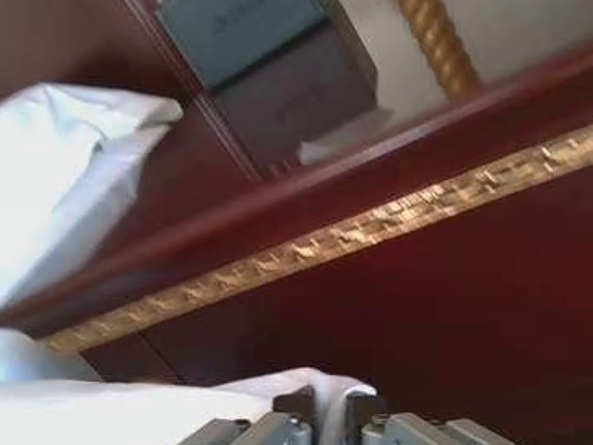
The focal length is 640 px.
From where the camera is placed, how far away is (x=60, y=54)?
0.837 metres

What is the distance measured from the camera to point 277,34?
0.704m

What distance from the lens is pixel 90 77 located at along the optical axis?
84.4 centimetres

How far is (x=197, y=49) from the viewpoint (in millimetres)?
729

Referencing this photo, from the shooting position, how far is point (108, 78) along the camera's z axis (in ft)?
2.754

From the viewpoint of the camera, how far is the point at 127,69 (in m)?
0.832

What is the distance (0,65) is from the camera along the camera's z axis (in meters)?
0.861
